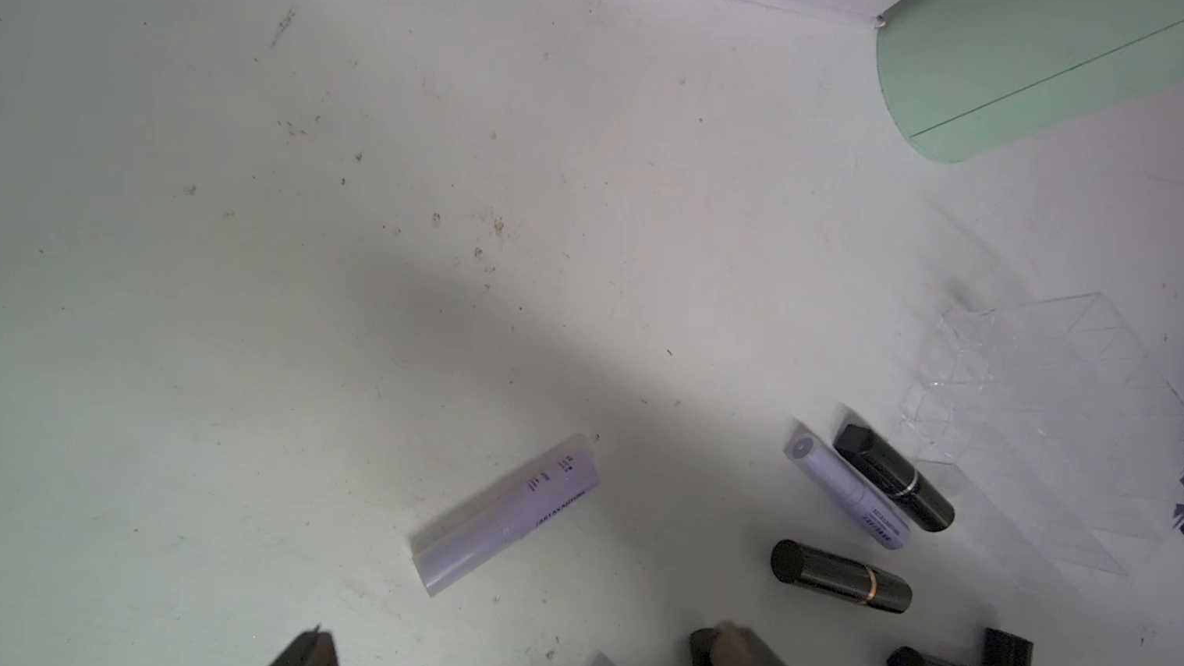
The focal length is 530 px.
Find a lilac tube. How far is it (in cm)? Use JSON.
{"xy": [551, 489], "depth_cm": 21.6}
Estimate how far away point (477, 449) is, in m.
0.221
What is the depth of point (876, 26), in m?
0.313
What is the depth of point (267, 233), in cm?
19.9
